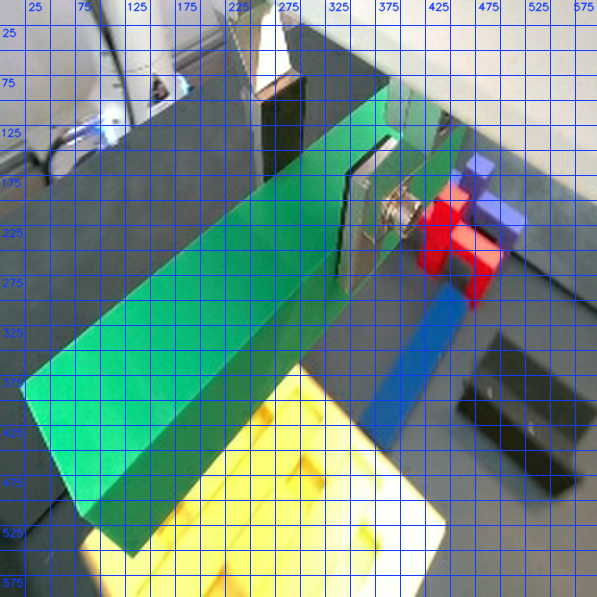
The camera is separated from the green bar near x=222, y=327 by 12.6 cm.
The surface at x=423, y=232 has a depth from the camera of 57.4 cm.
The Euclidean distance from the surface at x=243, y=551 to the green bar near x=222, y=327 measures 24.7 cm.
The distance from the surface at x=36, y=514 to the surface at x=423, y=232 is 56.7 cm.
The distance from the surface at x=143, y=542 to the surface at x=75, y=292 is 32.2 cm.
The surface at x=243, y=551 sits 31.6 cm from the camera.
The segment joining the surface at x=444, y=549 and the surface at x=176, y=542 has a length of 26.5 cm.
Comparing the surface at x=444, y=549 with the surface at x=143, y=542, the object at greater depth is the surface at x=444, y=549.
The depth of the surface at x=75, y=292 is 38.8 cm.
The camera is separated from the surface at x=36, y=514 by 37.0 cm.
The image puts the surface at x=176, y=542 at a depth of 34.1 cm.
